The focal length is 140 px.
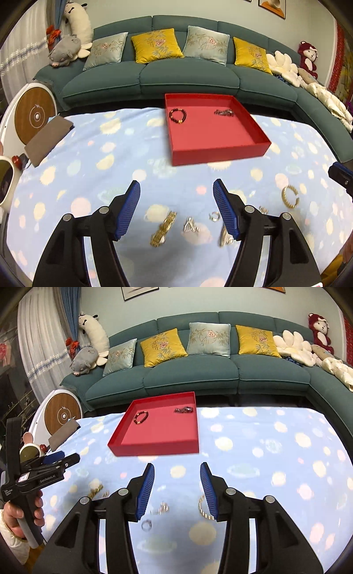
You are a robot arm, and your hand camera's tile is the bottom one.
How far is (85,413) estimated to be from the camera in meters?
1.482

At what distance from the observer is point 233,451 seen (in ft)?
0.998

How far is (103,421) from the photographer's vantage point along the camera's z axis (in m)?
0.508

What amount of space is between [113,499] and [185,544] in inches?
7.68

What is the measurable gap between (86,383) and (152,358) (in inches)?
29.79

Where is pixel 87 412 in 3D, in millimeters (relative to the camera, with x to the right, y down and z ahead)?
(-1137, -224, 1467)

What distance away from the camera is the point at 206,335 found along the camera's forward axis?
101.8 cm

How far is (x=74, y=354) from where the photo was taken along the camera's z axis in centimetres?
120.0

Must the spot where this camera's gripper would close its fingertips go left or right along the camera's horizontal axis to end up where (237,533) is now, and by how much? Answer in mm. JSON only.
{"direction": "right", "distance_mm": 26}

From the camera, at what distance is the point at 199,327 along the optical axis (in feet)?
3.394

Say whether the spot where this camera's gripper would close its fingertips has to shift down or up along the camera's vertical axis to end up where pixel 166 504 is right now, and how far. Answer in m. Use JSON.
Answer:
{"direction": "down", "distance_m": 0.110}

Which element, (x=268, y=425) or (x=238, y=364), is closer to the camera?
(x=268, y=425)

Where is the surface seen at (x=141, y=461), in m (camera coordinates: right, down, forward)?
(-0.091, 0.080, 0.338)

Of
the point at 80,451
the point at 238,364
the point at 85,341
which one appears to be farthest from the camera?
the point at 85,341

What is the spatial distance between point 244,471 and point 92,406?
58.85 inches

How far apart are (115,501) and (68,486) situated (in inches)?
15.81

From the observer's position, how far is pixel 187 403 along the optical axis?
0.499 meters

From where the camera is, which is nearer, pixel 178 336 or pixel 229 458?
pixel 229 458

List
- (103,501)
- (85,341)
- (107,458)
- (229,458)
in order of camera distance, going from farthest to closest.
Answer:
(85,341) > (107,458) > (229,458) > (103,501)

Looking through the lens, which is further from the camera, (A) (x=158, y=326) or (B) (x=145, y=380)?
(A) (x=158, y=326)

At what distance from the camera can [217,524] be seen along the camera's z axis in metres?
0.189

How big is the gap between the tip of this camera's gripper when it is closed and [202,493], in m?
0.154

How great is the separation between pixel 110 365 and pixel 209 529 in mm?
1614

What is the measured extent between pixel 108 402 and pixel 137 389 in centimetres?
38.9

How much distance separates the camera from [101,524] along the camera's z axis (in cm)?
21.2

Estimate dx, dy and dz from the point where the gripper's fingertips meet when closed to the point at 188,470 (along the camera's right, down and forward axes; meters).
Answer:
(0.025, 0.053, 0.163)

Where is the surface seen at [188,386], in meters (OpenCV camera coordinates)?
(0.084, -0.309, 0.920)
